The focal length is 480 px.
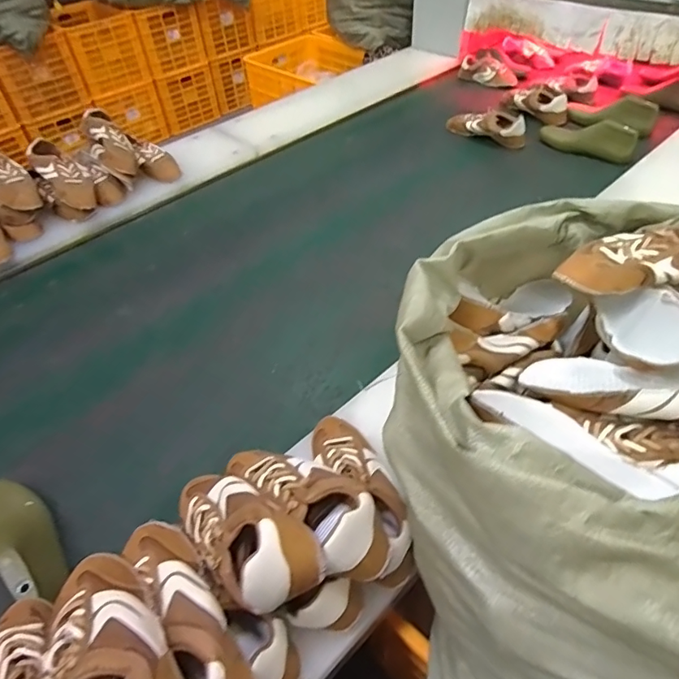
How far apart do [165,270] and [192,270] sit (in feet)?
0.202

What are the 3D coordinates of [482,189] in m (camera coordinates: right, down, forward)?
(0.400, -0.421, 1.358)

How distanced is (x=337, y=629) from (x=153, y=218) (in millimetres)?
1057

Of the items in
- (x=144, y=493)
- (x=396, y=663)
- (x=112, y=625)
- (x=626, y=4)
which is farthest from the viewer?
(x=626, y=4)

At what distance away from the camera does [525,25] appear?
64.34 inches

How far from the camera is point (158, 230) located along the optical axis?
3.937 feet

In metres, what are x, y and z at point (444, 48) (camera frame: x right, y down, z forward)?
(0.415, -1.148, 1.907)

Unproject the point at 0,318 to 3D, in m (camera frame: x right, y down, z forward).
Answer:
(-0.713, -0.044, 1.017)

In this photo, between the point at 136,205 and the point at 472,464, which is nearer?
the point at 472,464

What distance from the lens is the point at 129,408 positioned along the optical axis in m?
0.864

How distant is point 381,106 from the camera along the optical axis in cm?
162.5

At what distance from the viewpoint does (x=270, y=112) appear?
5.143ft

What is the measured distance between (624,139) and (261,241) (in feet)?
3.333

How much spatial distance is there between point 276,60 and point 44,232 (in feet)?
5.221

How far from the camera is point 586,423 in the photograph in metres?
0.564

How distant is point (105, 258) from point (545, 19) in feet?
5.112

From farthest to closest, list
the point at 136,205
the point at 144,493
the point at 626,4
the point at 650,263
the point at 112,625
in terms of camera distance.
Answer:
1. the point at 626,4
2. the point at 136,205
3. the point at 144,493
4. the point at 650,263
5. the point at 112,625

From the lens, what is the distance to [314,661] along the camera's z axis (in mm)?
529

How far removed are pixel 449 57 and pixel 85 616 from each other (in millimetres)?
2127

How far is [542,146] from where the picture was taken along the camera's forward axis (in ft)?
4.747

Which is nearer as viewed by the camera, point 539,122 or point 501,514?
point 501,514

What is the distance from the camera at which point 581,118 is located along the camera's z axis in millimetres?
1510

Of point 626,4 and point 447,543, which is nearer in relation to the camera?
point 447,543
